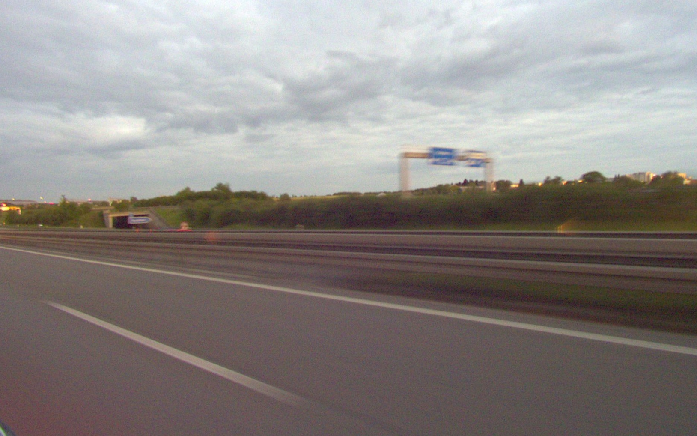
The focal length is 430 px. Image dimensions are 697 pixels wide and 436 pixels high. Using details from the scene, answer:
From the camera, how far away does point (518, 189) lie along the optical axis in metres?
40.2

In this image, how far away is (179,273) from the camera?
13.9 metres

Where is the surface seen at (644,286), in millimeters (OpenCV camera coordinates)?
(4217, 947, 6142)

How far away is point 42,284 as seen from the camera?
11.9 m

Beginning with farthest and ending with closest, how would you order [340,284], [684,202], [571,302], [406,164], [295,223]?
[295,223], [406,164], [684,202], [340,284], [571,302]

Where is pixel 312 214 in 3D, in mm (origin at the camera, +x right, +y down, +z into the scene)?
(-4976, -438, 58509)

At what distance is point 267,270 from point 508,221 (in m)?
30.2

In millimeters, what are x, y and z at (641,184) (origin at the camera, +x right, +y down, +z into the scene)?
(21899, -2443, 32234)

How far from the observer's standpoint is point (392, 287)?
31.4 feet

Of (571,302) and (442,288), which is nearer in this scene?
(571,302)

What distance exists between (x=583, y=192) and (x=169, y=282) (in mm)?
31128

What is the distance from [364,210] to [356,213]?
101 cm

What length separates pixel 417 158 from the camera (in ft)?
185

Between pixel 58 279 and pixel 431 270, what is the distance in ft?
37.2

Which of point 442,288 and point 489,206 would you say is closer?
point 442,288

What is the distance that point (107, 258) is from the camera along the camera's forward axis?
2186cm

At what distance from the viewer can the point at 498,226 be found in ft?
127

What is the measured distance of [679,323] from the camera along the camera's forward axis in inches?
232

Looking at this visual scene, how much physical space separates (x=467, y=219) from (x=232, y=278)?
3065cm

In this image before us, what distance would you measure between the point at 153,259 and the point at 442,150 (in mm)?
44993

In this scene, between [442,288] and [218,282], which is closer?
[442,288]

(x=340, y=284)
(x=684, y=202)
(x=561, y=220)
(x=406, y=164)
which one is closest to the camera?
(x=340, y=284)

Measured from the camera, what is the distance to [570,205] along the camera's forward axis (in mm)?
33447
